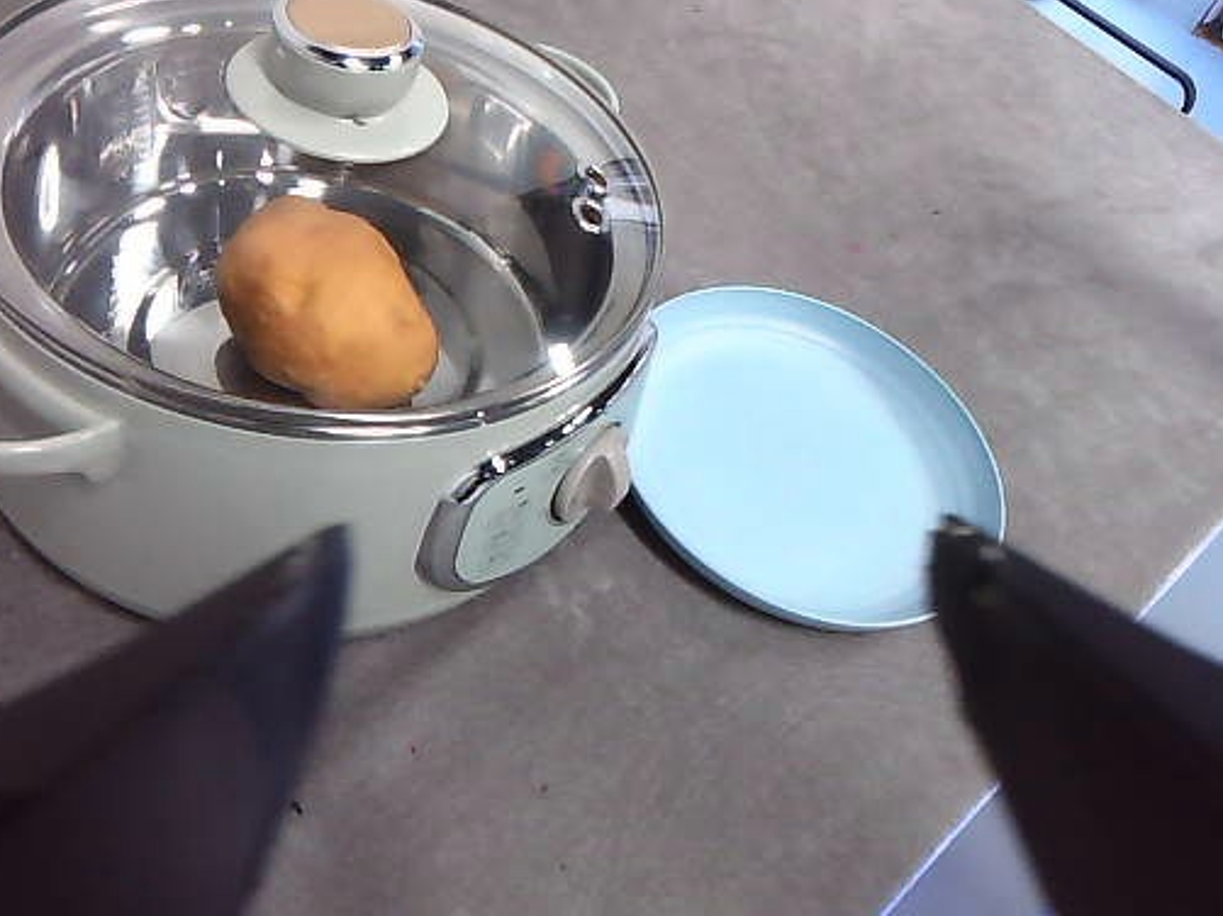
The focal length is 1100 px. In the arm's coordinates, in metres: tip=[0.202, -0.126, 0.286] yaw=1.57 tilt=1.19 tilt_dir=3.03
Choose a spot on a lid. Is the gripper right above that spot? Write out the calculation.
Lid: at (337, 66)
Where the gripper would land: below the picture
Offset right in the picture ~ -0.073 m
Offset up in the picture ~ 0.225 m
Picture right, in the arm's axes = (cos(yaw), sin(yaw)) = (cos(1.57), sin(1.57)) = (0.001, 1.000)
Picture up, in the arm's axes = (-sin(yaw), cos(yaw)) = (-1.000, 0.001)
Move = offset right * picture right + offset up * picture up = -0.073 * (0.001, 1.000) + 0.225 * (-1.000, 0.001) = (-0.225, -0.073) m
New position = tip + move = (0.202, -0.126) + (-0.225, -0.073) = (-0.023, -0.199) m
Length of the move = sqrt((-0.225)**2 + (-0.073)**2) = 0.237 m
Lined up (within 0.02 m)? 0.237 >= 0.02, so no
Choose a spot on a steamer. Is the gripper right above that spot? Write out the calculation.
Steamer: at (215, 432)
Where the gripper would land: below the picture
Offset right in the picture ~ -0.083 m
Offset up in the picture ~ 0.129 m
Picture right, in the arm's axes = (cos(yaw), sin(yaw)) = (cos(1.57), sin(1.57)) = (0.001, 1.000)
Picture up, in the arm's axes = (-sin(yaw), cos(yaw)) = (-1.000, 0.001)
Move = offset right * picture right + offset up * picture up = -0.083 * (0.001, 1.000) + 0.129 * (-1.000, 0.001) = (-0.129, -0.083) m
New position = tip + move = (0.202, -0.126) + (-0.129, -0.083) = (0.073, -0.209) m
Length of the move = sqrt((-0.129)**2 + (-0.083)**2) = 0.153 m
Lined up (within 0.02 m)? 0.153 >= 0.02, so no
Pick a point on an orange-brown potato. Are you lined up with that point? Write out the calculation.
Orange-brown potato: at (327, 303)
Where the gripper would land: below the picture
Offset right in the picture ~ -0.067 m
Offset up in the picture ~ 0.210 m
Picture right, in the arm's axes = (cos(yaw), sin(yaw)) = (cos(1.57), sin(1.57)) = (0.001, 1.000)
Picture up, in the arm's axes = (-sin(yaw), cos(yaw)) = (-1.000, 0.001)
Move = offset right * picture right + offset up * picture up = -0.067 * (0.001, 1.000) + 0.210 * (-1.000, 0.001) = (-0.210, -0.067) m
New position = tip + move = (0.202, -0.126) + (-0.210, -0.067) = (-0.008, -0.193) m
Length of the move = sqrt((-0.210)**2 + (-0.067)**2) = 0.220 m
Lined up (within 0.02 m)? 0.220 >= 0.02, so no
